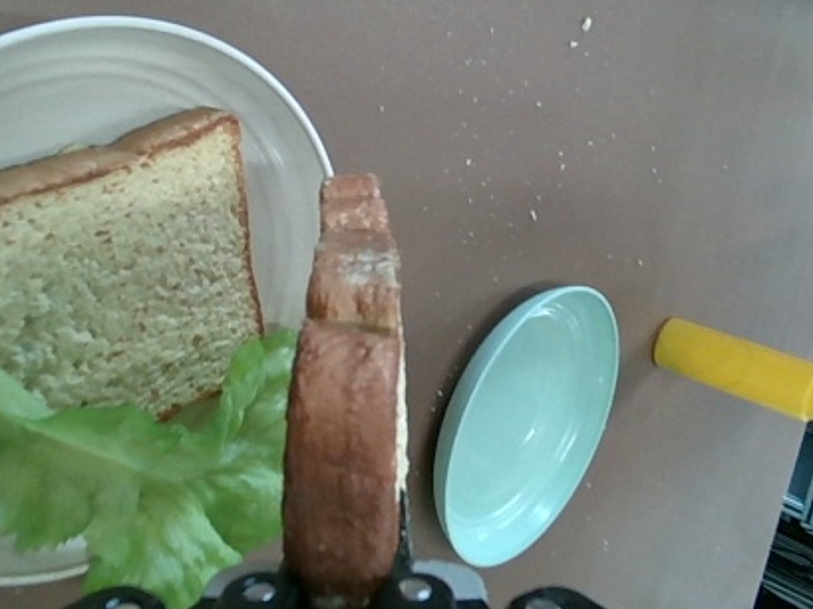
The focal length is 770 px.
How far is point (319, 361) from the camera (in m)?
0.113
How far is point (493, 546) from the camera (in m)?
0.534
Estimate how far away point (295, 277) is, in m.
0.341
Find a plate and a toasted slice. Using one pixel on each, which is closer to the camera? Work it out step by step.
Plate: at (531, 399), depth ≈ 54.7 cm
Toasted slice: at (90, 271), depth ≈ 26.3 cm
Comparison: 26.3 < 54.7
Answer: toasted slice
